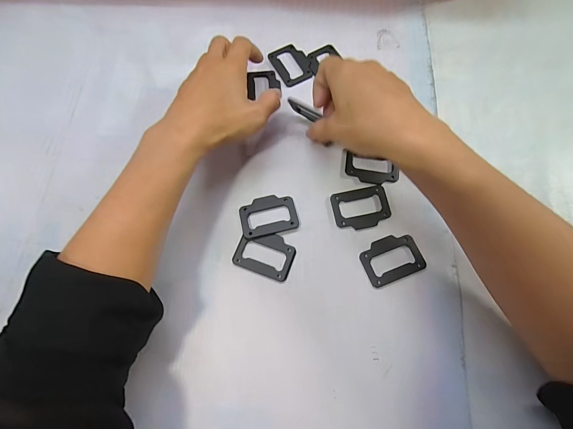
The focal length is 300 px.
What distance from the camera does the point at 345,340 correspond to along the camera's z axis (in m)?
0.246

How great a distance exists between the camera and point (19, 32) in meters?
0.370

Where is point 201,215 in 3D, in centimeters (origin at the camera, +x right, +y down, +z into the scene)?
(-8.0, 0.1, 28.4)

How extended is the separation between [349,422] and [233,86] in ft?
0.912

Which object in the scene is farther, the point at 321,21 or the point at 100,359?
the point at 321,21

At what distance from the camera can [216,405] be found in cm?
23.6

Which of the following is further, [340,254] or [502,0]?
[502,0]

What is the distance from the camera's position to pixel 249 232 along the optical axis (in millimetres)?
271

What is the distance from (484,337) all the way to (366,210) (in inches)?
5.47

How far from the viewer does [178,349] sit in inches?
9.75

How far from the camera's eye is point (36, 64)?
0.349m

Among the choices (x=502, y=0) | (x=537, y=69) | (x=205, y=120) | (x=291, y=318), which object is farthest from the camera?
(x=502, y=0)

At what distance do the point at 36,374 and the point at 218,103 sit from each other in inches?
8.03

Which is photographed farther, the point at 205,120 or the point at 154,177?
the point at 205,120

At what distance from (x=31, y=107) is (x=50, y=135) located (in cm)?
4.6

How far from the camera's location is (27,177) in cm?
30.6

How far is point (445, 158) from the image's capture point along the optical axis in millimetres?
184

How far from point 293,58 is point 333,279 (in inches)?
9.82

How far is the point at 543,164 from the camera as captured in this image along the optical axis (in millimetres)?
297

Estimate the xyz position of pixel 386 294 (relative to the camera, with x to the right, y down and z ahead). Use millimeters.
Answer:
(84, 68, 255)

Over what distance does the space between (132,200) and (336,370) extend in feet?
0.656

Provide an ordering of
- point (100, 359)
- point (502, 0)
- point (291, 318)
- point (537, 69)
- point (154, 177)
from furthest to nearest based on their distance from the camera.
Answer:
1. point (502, 0)
2. point (537, 69)
3. point (291, 318)
4. point (154, 177)
5. point (100, 359)

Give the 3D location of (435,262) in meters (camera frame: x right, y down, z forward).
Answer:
(0.130, 0.042, 0.264)
